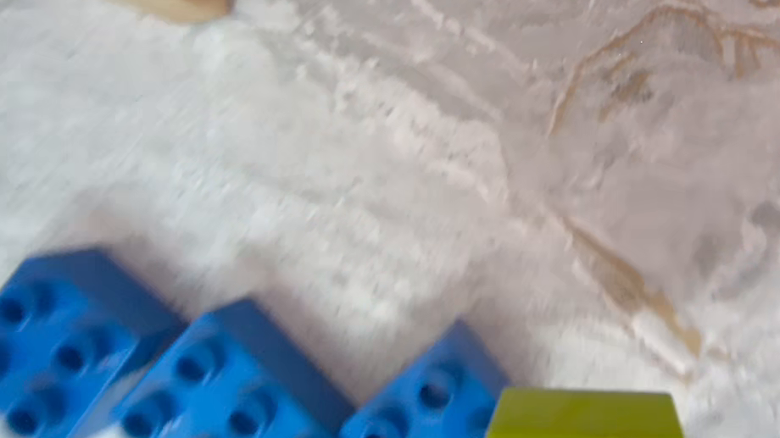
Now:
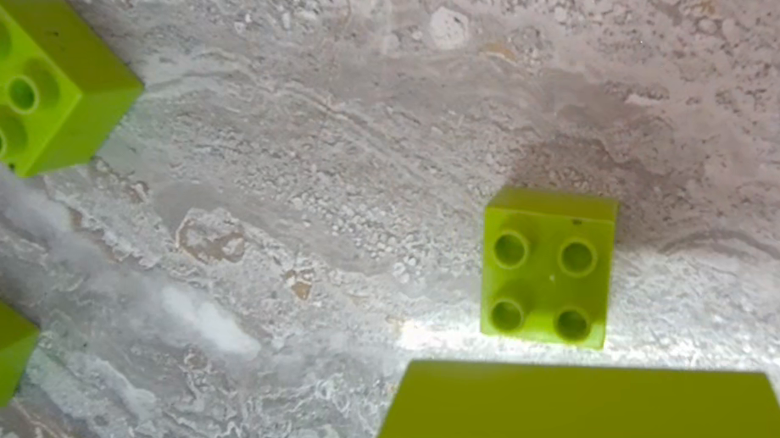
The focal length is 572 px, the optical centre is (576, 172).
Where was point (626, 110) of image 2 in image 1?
out of view
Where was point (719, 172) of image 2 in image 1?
out of view
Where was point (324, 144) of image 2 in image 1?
out of view
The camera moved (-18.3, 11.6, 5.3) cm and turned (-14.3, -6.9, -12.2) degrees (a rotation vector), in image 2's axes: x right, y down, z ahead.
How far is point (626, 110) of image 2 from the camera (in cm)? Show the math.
Same point in image 1: out of view, so can't triangulate
Depth ≈ 14.9 cm
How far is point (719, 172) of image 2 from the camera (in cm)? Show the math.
Same point in image 1: out of view, so can't triangulate
Depth ≈ 14.9 cm
